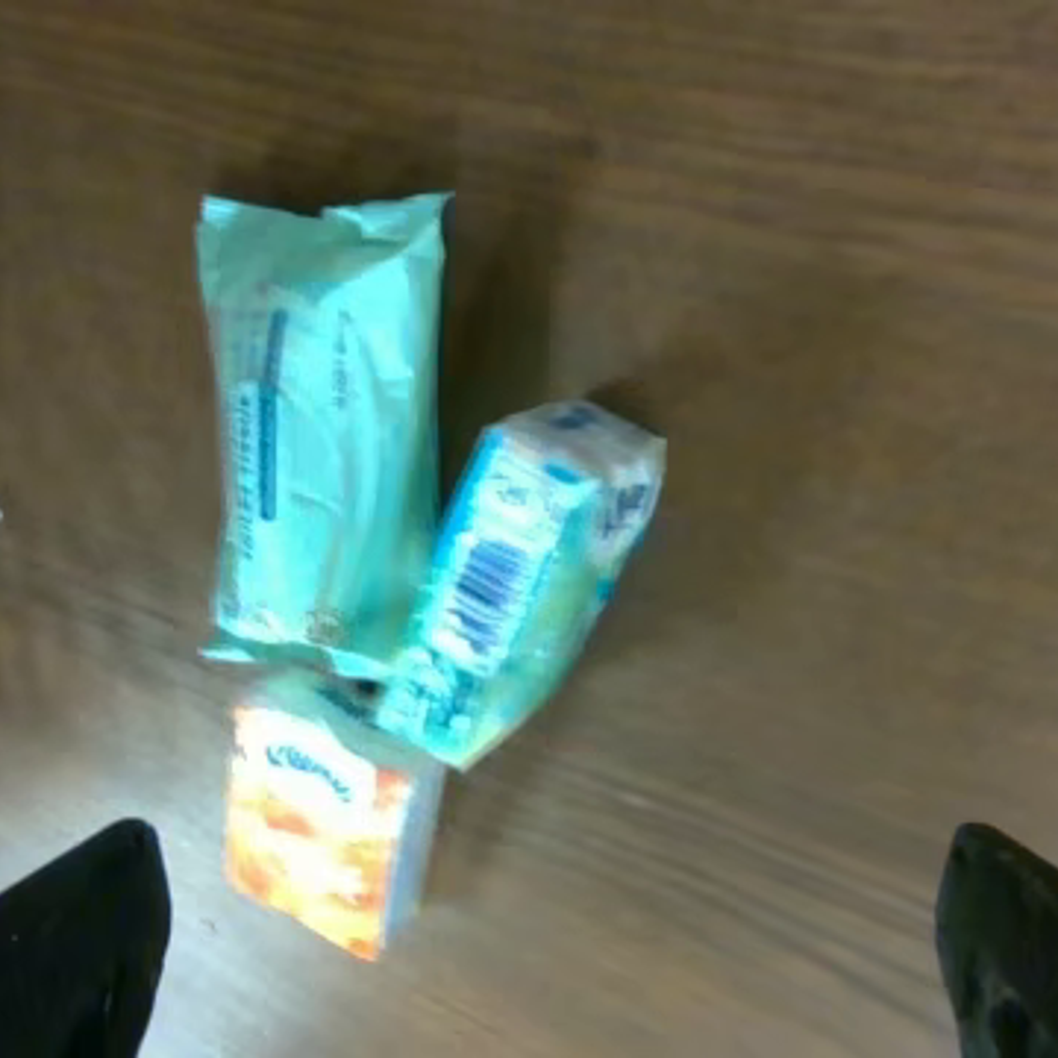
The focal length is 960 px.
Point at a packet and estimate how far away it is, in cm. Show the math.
Pixel: (318, 280)
Edge pixels: (227, 436), (433, 436)
Size in pixels = 433 − 227 = 206 px
Actual size ≈ 4.9 cm
Depth = focal length × actual size ÷ size in pixels = 960 × 4.9 ÷ 206 = 22.8 cm
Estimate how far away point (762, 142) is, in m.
0.200
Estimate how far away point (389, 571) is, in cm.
23.6
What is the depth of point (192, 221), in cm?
26.9
